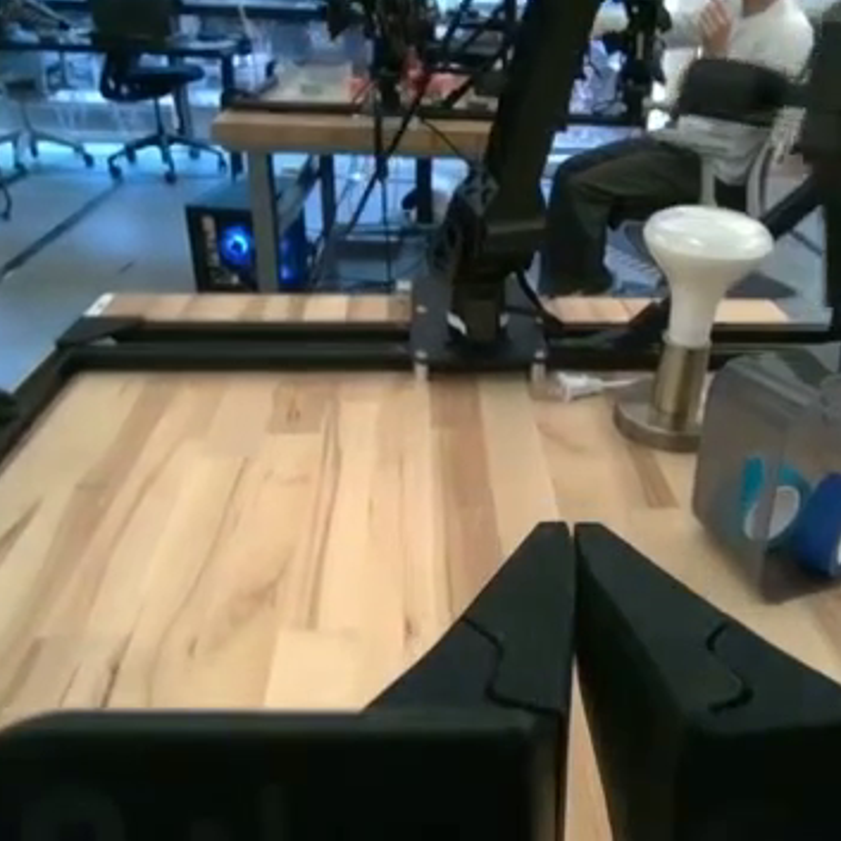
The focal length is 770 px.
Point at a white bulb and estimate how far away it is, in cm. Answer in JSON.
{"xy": [706, 241], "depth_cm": 54.8}
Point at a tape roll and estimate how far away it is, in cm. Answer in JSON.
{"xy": [827, 532], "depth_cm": 47.0}
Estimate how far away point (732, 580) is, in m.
0.487
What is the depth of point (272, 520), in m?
0.518
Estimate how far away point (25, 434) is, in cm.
59.4
